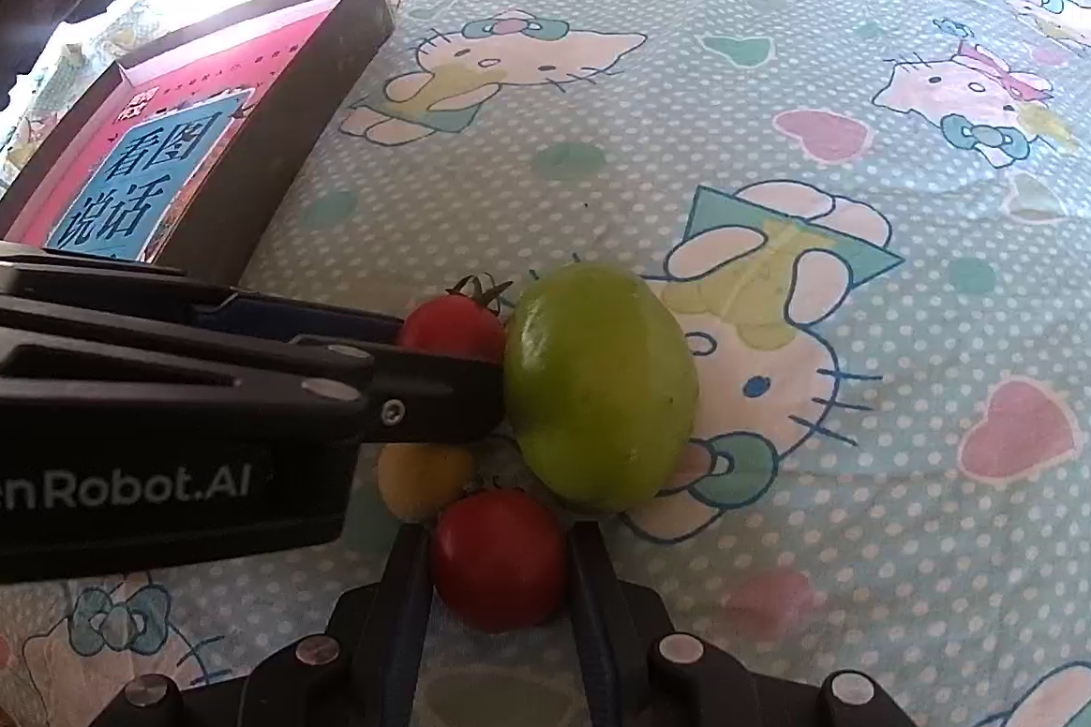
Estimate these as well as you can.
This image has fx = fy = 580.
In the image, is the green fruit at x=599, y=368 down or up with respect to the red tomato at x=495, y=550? up
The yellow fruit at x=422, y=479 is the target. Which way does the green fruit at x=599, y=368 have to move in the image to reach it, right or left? left
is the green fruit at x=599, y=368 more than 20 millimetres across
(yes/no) yes
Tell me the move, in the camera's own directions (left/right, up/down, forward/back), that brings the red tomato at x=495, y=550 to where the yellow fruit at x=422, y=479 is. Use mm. left by 16 millimetres; up by 11 millimetres; forward by 17 millimetres
